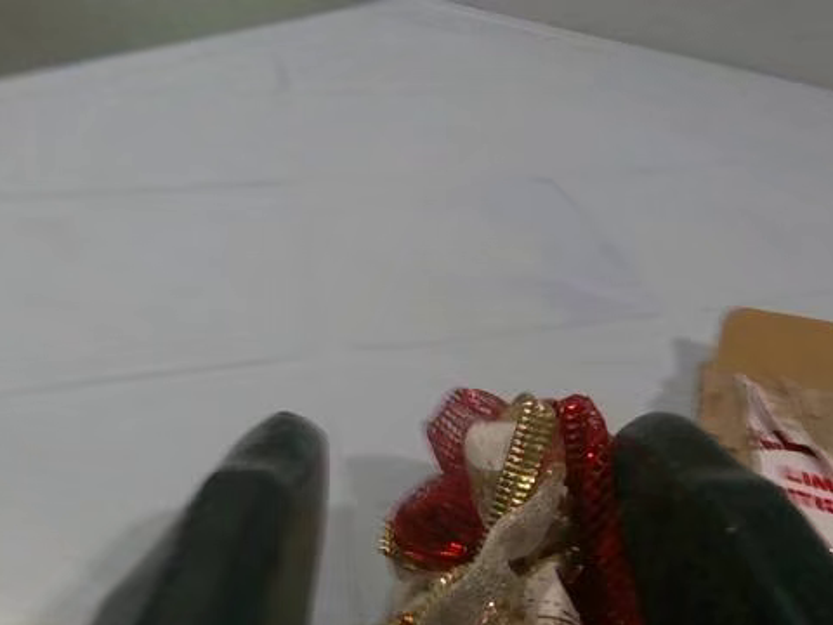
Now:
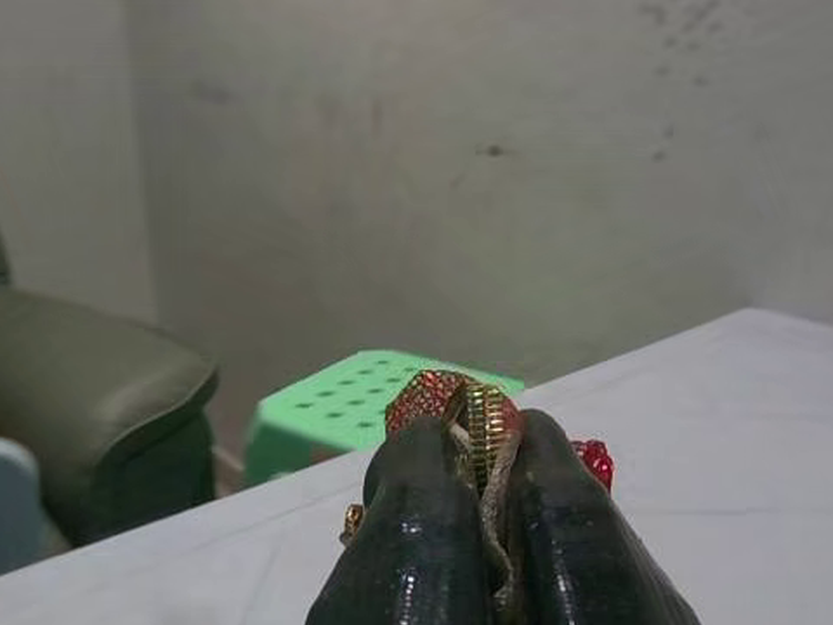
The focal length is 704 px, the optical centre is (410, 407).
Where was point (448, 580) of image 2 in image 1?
on the gripper
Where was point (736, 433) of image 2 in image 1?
[283, 114]
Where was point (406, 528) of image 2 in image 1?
on the gripper
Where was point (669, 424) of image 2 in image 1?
[200, 109]
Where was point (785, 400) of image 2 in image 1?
[371, 81]
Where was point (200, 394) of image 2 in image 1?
out of view
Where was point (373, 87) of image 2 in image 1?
out of view
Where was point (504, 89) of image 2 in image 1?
out of view
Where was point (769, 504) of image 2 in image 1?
[271, 183]
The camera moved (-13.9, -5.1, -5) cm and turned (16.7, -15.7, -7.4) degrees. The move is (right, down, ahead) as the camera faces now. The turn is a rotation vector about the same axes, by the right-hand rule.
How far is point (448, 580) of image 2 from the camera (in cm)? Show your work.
Same point in image 1: it moves with the camera, so can't triangulate
Depth ≈ 6.1 cm
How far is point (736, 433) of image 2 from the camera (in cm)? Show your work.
Same point in image 1: (283, 114)
Lens distortion: small
With the camera's turn undone = (283, 114) rotated by (-16.7, 15.7, 7.4) degrees = (503, 335)
Shift in x = 503 − 736 = -233 px
Pixels from centre = 503 − 410 = 93 px
Depth = (focal length × move right − pixels from centre × move ahead) / shift = (704 × (-13.9) − 93 × (-5)) / (-233) = (-9785.6 − (-465)) / (-233) = -9320.6 / (-233) = 40.0 cm
